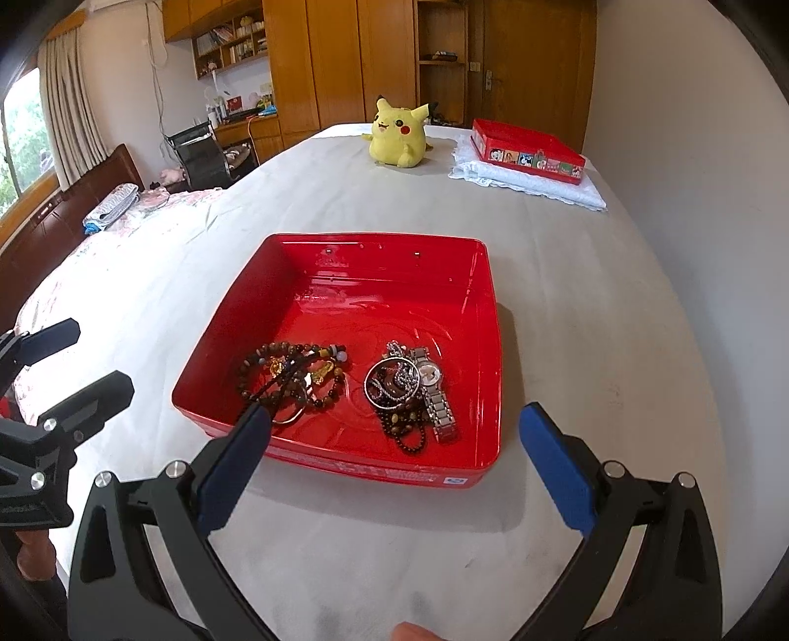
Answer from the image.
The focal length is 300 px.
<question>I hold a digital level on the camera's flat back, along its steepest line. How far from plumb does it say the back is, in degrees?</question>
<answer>49</answer>
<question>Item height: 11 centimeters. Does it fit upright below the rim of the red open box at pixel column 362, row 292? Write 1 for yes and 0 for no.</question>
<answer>0</answer>
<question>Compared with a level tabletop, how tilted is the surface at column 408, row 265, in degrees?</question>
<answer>78</answer>
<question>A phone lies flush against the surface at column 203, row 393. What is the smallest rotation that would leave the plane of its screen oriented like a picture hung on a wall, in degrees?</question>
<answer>3</answer>
